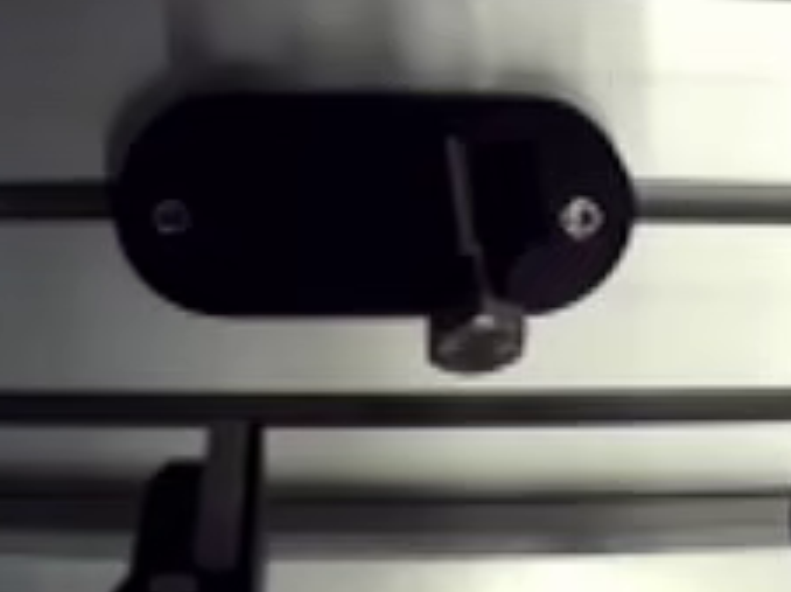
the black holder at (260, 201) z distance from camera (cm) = 26.0
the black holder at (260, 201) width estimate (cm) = 4.5
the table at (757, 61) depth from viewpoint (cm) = 26.0
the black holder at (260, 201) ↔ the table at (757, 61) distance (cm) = 10.5
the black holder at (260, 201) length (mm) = 103
